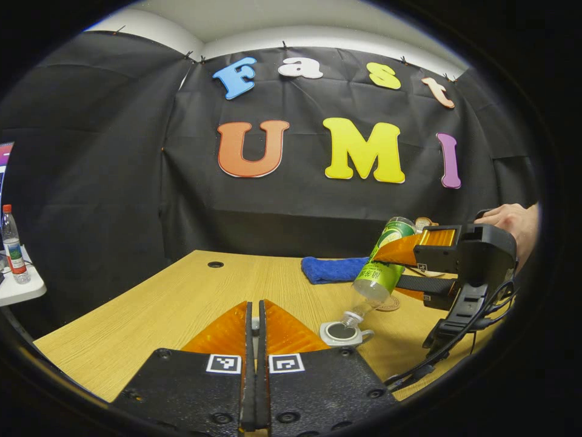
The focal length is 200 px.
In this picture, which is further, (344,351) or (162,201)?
(162,201)

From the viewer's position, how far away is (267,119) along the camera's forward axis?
73.7 cm

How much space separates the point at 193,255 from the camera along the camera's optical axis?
63.6cm

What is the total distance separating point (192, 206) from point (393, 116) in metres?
1.017

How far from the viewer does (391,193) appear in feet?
2.289

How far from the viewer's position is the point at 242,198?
28.86 inches

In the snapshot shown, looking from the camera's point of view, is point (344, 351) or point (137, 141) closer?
point (344, 351)

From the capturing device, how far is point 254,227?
735mm

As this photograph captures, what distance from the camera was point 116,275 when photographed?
0.498 meters

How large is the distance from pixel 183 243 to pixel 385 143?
1007mm

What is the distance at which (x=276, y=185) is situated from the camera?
0.728m

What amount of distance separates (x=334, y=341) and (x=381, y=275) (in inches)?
4.24

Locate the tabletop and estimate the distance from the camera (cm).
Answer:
[157, 303], 28.3 cm

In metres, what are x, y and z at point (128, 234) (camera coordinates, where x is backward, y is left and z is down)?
(-0.561, 0.633, 0.069)

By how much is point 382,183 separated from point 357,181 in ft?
0.360

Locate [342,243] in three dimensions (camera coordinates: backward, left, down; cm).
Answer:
(-72.4, -20.0, 10.4)

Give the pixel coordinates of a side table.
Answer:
(14, 290)

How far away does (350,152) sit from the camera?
705 millimetres

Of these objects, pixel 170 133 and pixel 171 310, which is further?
pixel 170 133
